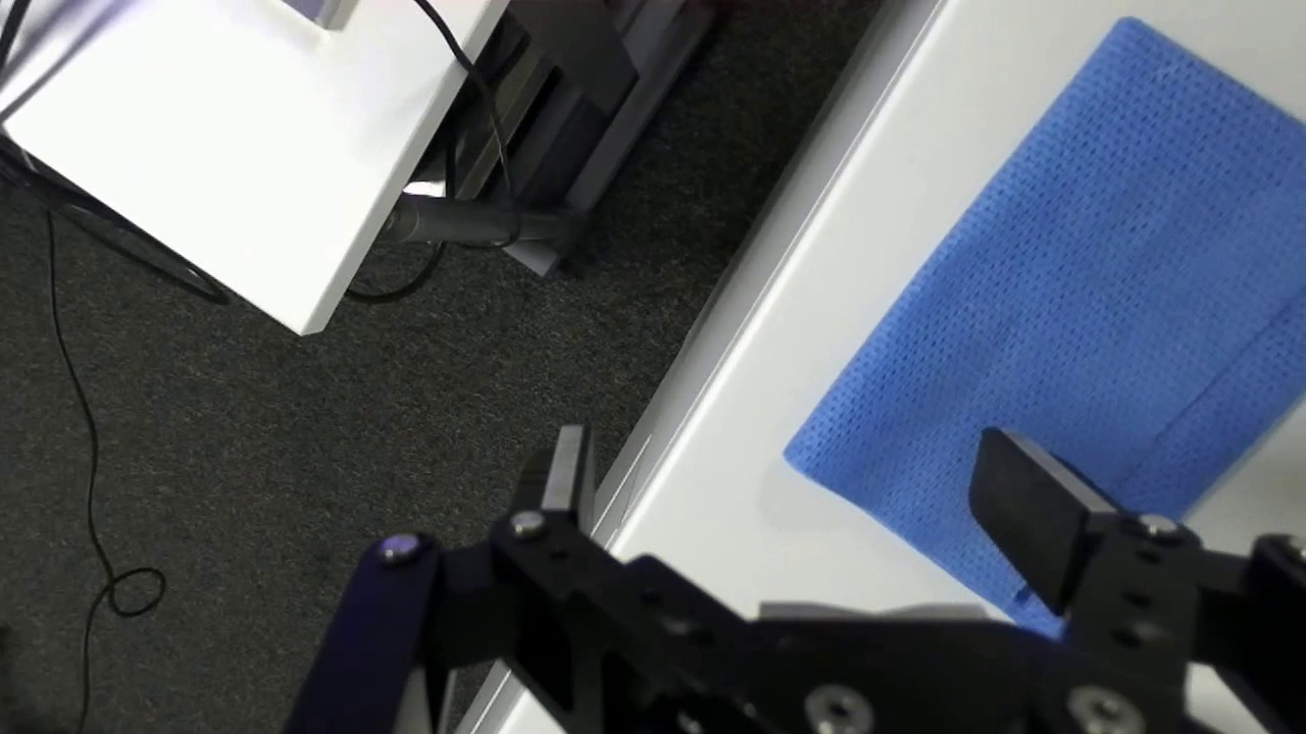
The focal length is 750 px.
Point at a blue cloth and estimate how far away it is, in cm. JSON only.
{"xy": [1090, 327], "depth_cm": 27.5}
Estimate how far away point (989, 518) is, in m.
0.159
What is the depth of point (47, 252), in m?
1.306
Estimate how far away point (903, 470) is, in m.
0.292
